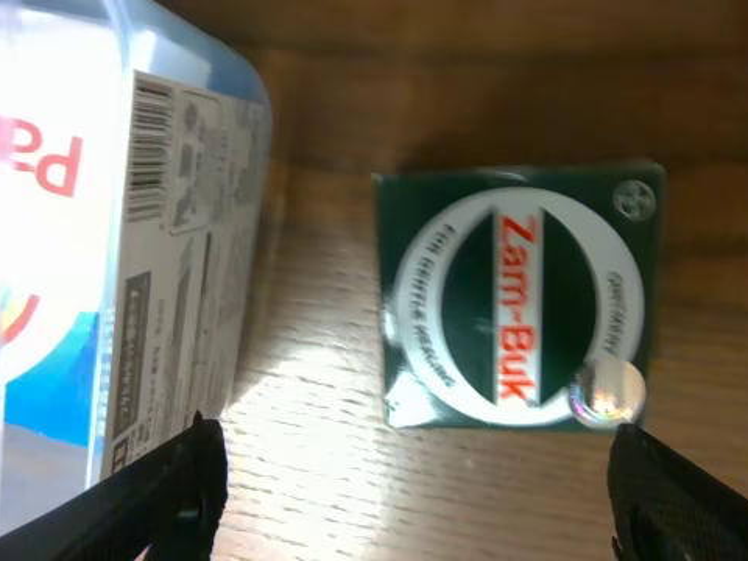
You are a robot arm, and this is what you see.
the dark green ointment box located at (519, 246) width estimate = 6.1 cm
